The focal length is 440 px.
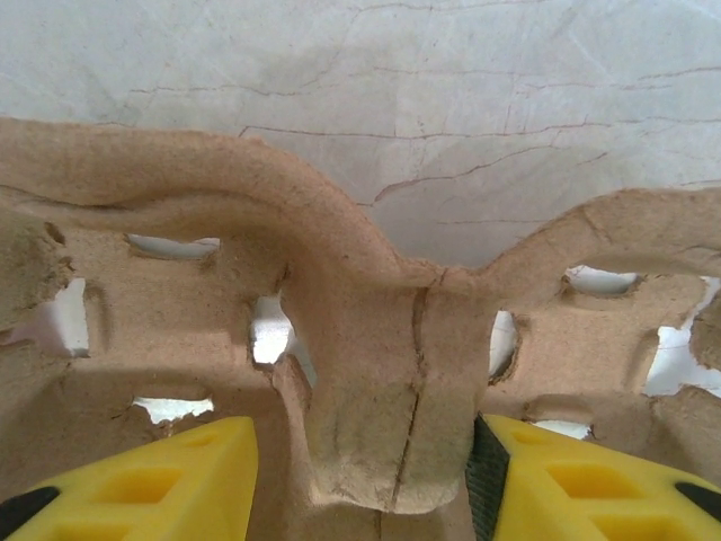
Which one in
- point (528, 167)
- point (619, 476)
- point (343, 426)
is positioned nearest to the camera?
point (619, 476)

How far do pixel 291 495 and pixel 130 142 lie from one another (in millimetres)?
90

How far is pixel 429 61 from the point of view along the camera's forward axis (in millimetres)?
98

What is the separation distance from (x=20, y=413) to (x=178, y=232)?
0.063 metres

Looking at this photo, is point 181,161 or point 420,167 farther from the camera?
point 420,167

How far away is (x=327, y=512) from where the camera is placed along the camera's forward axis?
0.110m

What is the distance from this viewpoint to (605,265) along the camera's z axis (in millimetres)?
91

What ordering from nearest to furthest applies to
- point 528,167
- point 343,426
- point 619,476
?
point 619,476
point 343,426
point 528,167

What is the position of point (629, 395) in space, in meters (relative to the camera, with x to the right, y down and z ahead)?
(0.077, 0.034, 0.123)

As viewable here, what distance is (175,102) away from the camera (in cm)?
9.8

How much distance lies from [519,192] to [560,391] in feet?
0.183

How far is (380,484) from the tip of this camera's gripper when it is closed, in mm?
10

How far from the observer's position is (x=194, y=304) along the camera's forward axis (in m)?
0.106

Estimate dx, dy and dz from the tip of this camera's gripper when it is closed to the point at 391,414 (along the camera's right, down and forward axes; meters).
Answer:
(0.005, -0.008, -0.008)

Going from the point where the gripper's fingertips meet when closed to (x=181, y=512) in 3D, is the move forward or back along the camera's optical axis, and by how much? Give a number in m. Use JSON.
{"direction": "back", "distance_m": 0.035}

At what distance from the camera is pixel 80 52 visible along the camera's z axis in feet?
0.307

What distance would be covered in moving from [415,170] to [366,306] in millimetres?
42

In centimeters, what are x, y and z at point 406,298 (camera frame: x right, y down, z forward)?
(0.9, 0.5, 8.0)

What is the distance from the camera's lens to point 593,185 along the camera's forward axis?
0.361ft

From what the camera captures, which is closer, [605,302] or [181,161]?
[181,161]

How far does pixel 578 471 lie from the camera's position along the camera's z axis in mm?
70

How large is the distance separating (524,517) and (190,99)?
0.334 feet

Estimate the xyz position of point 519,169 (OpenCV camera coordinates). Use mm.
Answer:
(40, -25, 108)

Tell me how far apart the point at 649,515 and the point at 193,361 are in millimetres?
97

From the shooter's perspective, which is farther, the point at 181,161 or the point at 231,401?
the point at 231,401

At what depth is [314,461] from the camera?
9.1 centimetres

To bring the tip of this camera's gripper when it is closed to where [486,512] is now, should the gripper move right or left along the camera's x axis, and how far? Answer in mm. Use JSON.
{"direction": "right", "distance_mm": 22}
